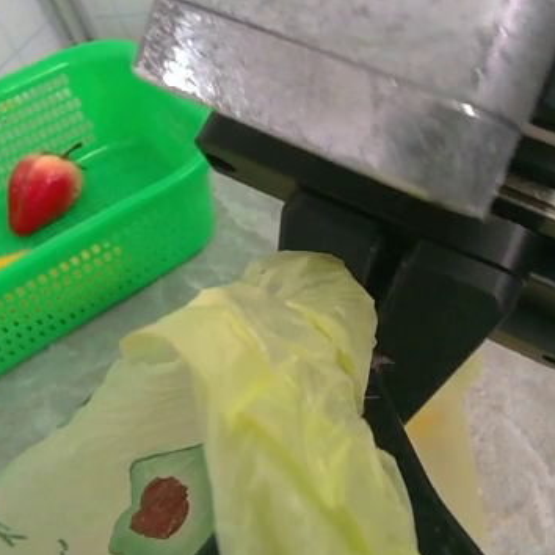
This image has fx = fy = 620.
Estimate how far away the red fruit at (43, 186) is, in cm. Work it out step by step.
True size ≈ 5.8 cm
Endpoints: (39, 154), (49, 222)
Size in pixels = √((49 − 39)² + (222 − 154)²) = 69 px
Distance from the camera = focal length × true size / size in pixels = 620 × 5.8 / 69 = 52.1 cm
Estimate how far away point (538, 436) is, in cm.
32.6
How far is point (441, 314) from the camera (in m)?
0.112
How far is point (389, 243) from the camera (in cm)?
12.0
